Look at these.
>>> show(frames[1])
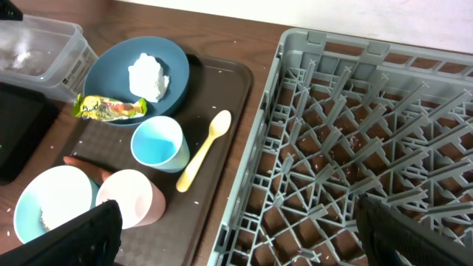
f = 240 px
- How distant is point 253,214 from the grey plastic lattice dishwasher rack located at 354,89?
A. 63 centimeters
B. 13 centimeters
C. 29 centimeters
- C. 29 centimeters
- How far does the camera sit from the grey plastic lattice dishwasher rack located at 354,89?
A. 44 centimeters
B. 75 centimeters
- A. 44 centimeters
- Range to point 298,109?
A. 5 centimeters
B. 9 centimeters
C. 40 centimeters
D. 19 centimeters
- C. 40 centimeters
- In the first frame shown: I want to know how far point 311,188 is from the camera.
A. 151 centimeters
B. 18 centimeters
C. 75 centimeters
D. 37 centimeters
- D. 37 centimeters
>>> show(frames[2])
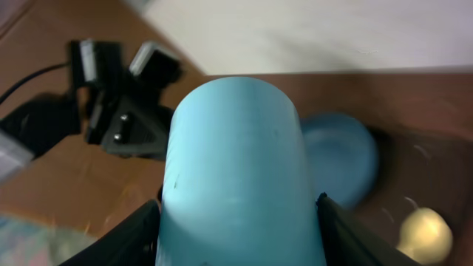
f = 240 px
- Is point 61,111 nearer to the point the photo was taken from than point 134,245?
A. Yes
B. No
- B. No
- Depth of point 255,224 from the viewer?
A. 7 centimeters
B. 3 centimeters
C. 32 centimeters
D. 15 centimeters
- A. 7 centimeters
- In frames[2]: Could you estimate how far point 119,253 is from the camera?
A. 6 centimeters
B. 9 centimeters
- A. 6 centimeters
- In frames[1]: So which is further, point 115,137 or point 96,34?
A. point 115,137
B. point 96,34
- B. point 96,34
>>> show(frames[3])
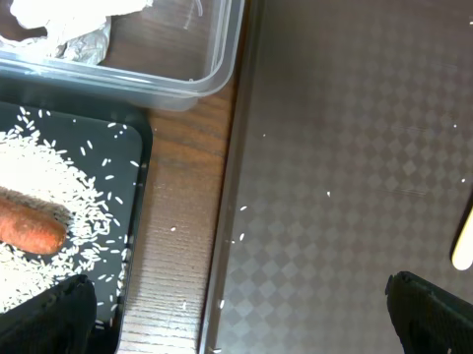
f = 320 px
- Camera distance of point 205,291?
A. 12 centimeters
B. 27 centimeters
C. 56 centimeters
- B. 27 centimeters
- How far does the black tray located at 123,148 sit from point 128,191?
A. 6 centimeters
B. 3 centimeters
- B. 3 centimeters
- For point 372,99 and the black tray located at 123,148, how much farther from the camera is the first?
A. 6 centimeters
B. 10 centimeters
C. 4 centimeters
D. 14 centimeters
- C. 4 centimeters
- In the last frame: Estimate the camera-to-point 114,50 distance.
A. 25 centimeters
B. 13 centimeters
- A. 25 centimeters
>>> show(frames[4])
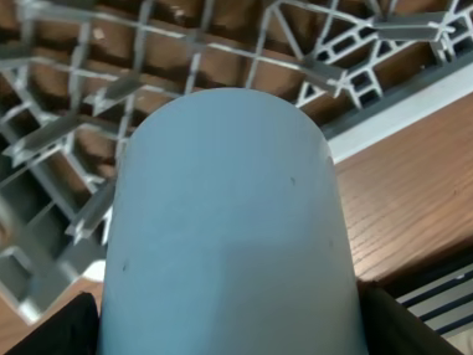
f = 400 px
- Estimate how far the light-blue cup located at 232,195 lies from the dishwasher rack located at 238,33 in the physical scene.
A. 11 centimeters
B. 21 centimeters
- B. 21 centimeters
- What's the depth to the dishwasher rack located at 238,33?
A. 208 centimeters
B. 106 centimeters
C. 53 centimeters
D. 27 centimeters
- D. 27 centimeters
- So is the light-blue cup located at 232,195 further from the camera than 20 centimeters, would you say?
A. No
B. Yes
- A. No
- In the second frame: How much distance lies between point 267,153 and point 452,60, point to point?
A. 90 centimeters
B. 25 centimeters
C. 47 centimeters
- C. 47 centimeters
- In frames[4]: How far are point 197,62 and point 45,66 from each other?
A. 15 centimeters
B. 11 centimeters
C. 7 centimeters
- B. 11 centimeters
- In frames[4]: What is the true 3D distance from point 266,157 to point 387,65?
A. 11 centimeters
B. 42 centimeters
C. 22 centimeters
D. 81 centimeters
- C. 22 centimeters
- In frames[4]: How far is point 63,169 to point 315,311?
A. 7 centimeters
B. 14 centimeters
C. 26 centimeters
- C. 26 centimeters
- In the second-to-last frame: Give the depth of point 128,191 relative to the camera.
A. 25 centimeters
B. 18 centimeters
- A. 25 centimeters
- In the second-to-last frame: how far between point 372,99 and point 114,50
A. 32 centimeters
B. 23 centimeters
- B. 23 centimeters
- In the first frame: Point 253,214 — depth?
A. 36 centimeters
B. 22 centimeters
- A. 36 centimeters
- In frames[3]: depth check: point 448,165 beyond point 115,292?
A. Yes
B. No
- A. Yes
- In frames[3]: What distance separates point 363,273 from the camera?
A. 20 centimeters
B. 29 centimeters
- B. 29 centimeters
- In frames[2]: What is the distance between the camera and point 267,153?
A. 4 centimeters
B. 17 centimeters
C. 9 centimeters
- C. 9 centimeters
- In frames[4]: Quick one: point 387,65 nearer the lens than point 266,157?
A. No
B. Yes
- A. No
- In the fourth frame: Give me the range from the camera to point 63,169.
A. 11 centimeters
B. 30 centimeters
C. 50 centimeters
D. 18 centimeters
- B. 30 centimeters
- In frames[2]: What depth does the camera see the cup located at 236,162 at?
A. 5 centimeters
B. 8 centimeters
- B. 8 centimeters
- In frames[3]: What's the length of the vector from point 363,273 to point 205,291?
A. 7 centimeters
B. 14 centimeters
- B. 14 centimeters
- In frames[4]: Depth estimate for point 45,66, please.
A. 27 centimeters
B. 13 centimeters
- A. 27 centimeters
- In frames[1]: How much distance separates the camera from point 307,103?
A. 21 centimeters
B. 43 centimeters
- B. 43 centimeters
